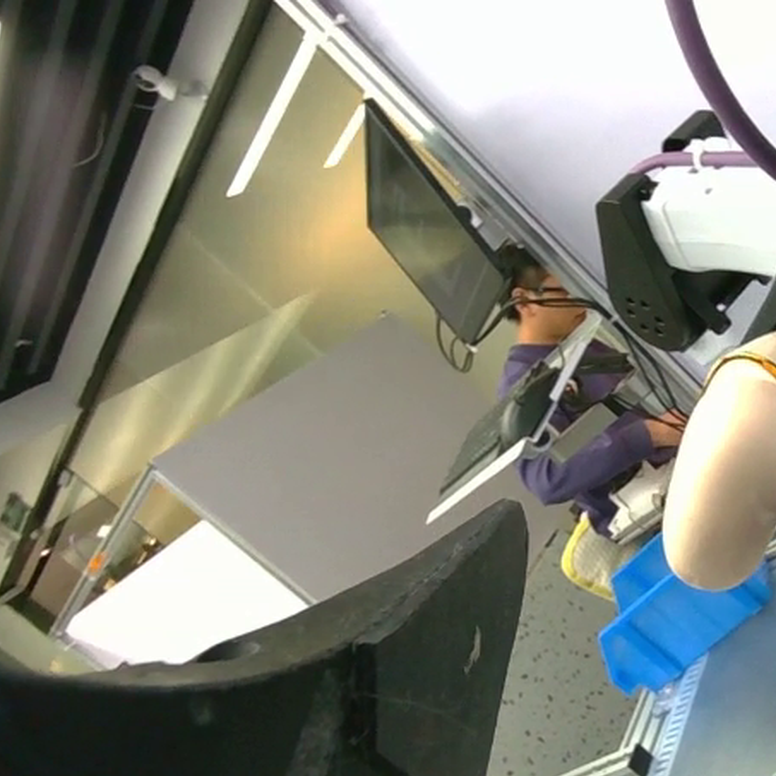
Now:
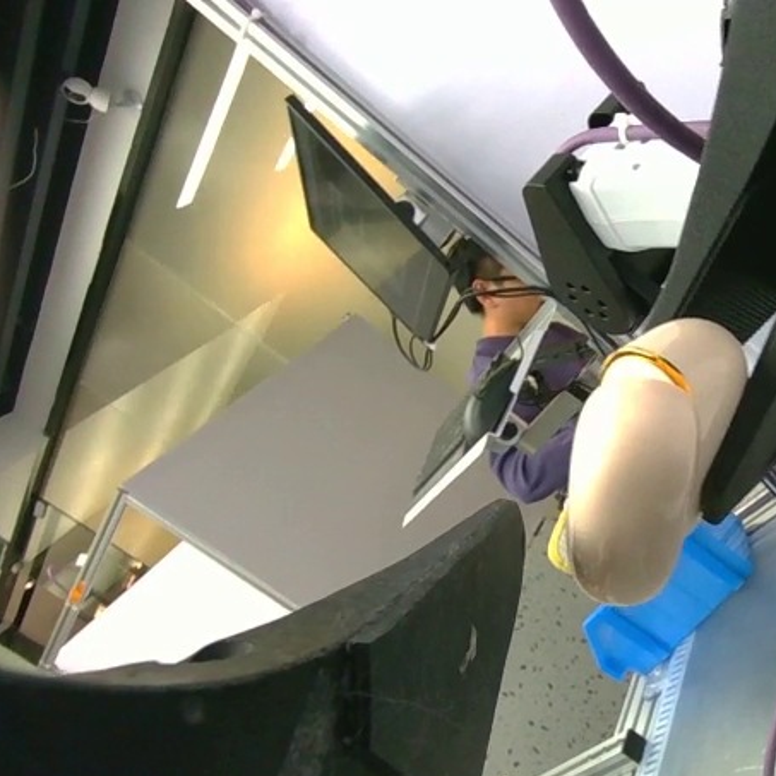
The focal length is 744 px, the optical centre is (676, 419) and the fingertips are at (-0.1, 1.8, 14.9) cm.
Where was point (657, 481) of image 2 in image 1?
[760, 480]
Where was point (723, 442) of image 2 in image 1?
out of view
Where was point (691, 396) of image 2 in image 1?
out of view
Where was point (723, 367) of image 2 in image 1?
out of view
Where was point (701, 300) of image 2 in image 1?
out of view
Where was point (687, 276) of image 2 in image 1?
out of view
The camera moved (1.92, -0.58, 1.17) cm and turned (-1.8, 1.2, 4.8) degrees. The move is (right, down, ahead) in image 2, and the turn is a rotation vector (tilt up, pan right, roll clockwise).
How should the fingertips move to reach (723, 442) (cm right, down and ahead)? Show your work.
Match in image 1: out of view, so can't triangulate
Estimated depth: about 15.4 cm
Right of the camera = (x - centre x) * depth / focal length = (723 - 676) * 15.4 / 744 = 1.0 cm
Down from the camera = (y - centre y) * depth / focal length = (442 - 419) * 15.4 / 744 = 0.5 cm
From the fingertips = (right, down, depth) - fingertips = (1.0, 0.5, 15.4) - (-0.1, 1.8, 14.9) = (1.1, -1.3, 0.5) cm
If I closed now, would that point be between the fingertips? maybe
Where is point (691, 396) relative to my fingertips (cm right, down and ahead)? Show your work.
Match in image 1: out of view, so can't triangulate
Estimated depth: about 13.2 cm
Right of the camera = (x - centre x) * depth / focal length = (691 - 676) * 13.2 / 744 = 0.3 cm
Down from the camera = (y - centre y) * depth / focal length = (396 - 419) * 13.2 / 744 = -0.4 cm
From the fingertips = (right, down, depth) - fingertips = (0.3, -0.4, 13.2) - (-0.1, 1.8, 14.9) = (0.4, -2.2, -1.7) cm
If I closed now, would that point be between the fingertips? no
